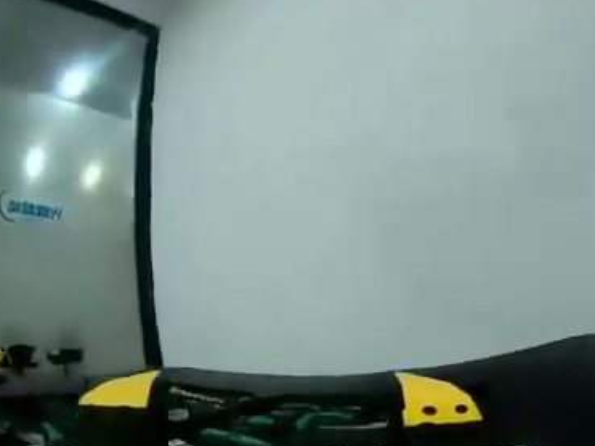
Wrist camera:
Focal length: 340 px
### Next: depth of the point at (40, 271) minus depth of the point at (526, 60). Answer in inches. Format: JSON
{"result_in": 14.4}

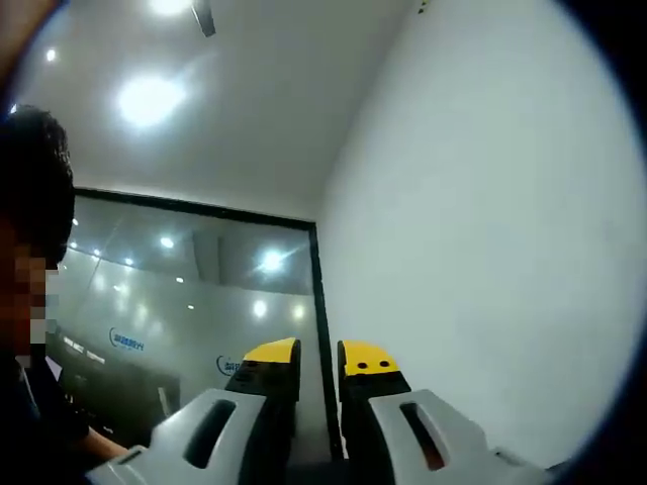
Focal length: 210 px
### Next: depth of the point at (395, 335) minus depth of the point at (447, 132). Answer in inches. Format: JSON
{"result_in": 4.8}

